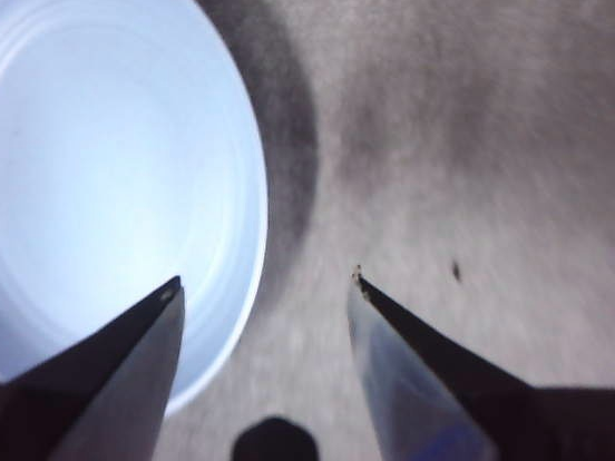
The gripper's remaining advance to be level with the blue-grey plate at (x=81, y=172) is 12.1 cm.
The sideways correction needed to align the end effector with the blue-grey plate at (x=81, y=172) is 8.8 cm to the left.
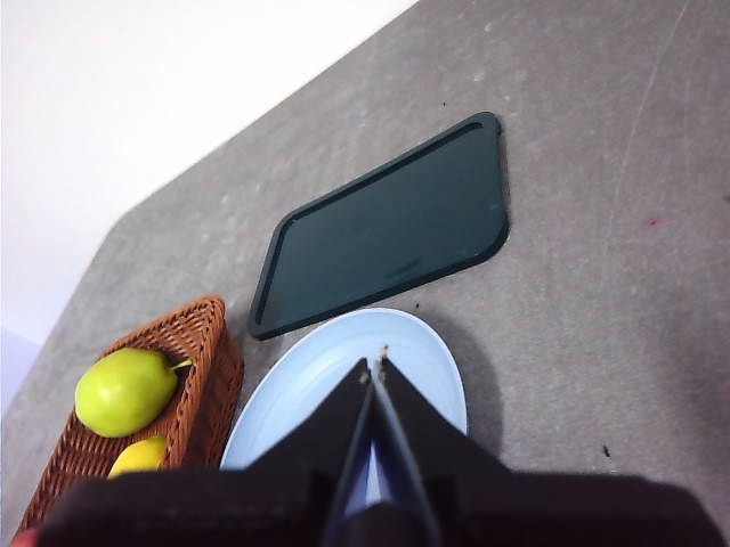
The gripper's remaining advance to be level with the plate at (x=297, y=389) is 23.1 cm.
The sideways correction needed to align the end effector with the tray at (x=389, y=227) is 1.3 cm to the right.
